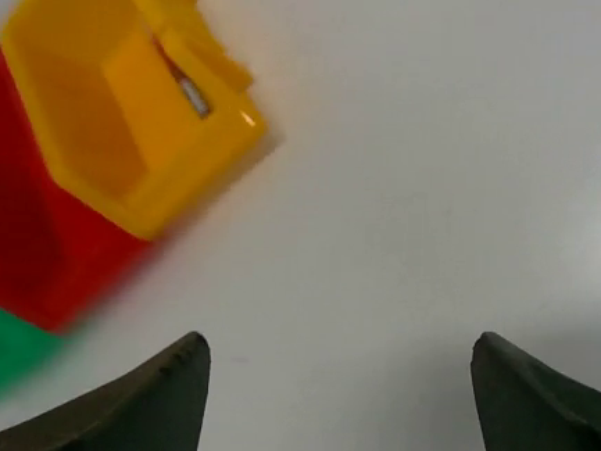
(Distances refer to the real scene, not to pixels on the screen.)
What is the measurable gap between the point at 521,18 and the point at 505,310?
14.8 centimetres

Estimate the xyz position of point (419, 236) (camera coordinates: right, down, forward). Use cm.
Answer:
(6.5, 0.6, 29.3)

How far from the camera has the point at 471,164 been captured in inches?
11.05

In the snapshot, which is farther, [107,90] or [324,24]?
[107,90]

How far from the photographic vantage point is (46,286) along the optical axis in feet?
1.419

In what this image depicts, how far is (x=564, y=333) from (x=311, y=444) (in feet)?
0.527

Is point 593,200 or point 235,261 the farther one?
point 235,261

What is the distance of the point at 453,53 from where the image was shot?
0.959ft

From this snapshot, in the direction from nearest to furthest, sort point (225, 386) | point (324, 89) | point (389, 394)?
1. point (389, 394)
2. point (324, 89)
3. point (225, 386)

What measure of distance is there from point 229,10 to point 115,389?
13.33 inches

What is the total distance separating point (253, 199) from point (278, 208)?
0.071 ft

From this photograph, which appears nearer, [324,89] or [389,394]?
[389,394]

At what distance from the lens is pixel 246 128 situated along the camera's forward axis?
0.321 meters

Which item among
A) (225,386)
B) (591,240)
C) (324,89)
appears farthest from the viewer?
(225,386)

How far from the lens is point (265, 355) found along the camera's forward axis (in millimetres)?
345

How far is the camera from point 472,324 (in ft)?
0.891

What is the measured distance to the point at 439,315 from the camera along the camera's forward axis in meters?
0.282

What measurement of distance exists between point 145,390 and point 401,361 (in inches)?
8.37

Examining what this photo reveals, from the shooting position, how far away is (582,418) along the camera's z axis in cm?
8.0

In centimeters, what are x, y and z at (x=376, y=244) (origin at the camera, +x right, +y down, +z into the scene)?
(4.4, 1.1, 30.8)

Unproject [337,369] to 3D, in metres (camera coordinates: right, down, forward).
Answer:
(0.022, 0.084, 0.314)

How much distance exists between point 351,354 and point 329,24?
0.200m

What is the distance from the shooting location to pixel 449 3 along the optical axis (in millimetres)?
296
